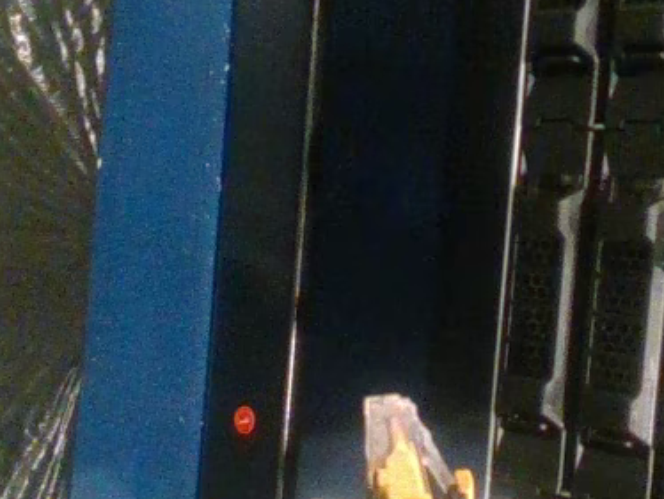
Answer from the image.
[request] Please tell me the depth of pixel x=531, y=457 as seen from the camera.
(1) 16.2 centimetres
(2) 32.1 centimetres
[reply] 2
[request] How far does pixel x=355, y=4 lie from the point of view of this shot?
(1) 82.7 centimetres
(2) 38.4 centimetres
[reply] 2
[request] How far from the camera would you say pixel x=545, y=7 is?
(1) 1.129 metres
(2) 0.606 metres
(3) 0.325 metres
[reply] 3
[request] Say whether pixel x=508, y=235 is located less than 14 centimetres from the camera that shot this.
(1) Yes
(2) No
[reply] 2
